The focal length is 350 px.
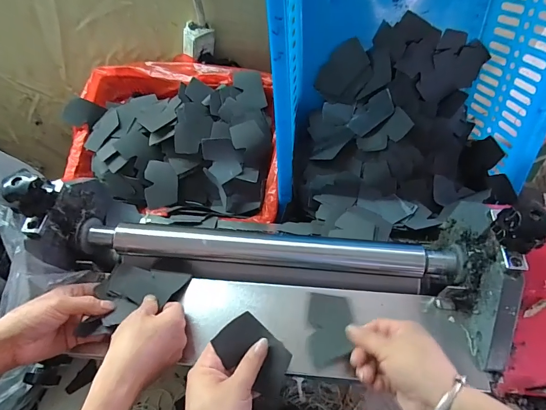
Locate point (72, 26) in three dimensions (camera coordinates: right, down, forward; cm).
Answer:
(-36.7, -32.5, 63.4)

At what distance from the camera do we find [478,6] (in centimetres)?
53.9

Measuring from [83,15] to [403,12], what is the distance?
1.798 feet

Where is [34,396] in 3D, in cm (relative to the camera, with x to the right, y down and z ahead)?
(-35.6, 28.5, 51.6)

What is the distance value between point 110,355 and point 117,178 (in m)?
0.350

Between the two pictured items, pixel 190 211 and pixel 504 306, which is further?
pixel 190 211

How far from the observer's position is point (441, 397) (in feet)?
0.932

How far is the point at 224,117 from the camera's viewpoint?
1.945ft

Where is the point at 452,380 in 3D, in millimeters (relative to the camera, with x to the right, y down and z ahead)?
(151, 148, 292)

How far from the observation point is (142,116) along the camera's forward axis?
61.1 centimetres

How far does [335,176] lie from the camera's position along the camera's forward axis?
23.36 inches

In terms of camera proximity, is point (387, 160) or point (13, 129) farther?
point (13, 129)

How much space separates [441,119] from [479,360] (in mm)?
367

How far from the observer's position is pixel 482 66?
58.1cm

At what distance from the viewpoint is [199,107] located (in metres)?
0.590

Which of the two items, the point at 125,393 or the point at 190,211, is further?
the point at 190,211

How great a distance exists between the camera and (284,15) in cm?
41.2

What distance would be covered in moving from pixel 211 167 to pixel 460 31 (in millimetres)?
468

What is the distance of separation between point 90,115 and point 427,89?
604 millimetres

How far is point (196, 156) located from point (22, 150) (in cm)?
61.5

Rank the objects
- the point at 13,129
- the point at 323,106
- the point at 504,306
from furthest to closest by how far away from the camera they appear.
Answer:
the point at 13,129 > the point at 323,106 > the point at 504,306

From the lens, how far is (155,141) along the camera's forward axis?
1.921 feet

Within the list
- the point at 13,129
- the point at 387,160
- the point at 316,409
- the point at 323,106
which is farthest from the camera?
the point at 13,129
